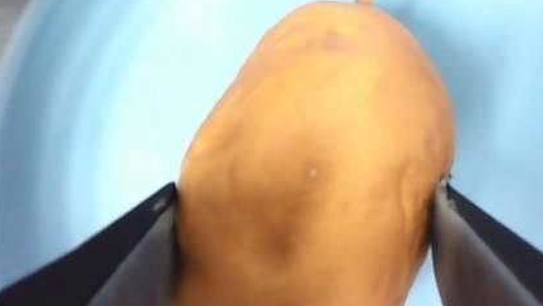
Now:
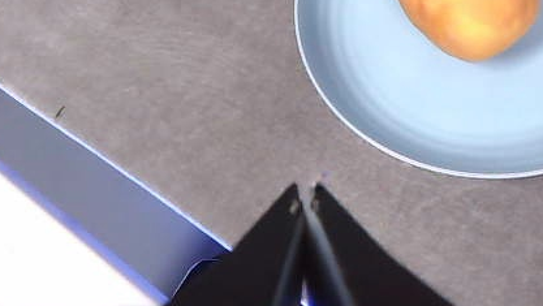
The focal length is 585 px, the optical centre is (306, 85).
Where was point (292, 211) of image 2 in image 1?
on the gripper
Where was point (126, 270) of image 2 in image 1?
out of view
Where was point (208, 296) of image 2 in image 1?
on the gripper
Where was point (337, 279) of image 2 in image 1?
on the gripper
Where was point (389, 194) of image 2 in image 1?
out of view
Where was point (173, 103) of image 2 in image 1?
out of view
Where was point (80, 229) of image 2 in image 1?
out of view
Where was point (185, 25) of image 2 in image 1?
out of view
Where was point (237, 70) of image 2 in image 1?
out of view
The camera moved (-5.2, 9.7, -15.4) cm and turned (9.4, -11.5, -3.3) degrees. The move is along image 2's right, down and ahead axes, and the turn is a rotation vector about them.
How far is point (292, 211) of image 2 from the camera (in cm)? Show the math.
Same point in image 1: it moves with the camera, so can't triangulate
Estimated depth: about 11.3 cm
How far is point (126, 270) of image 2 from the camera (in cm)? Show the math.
Same point in image 1: out of view, so can't triangulate
Estimated depth: about 33.6 cm
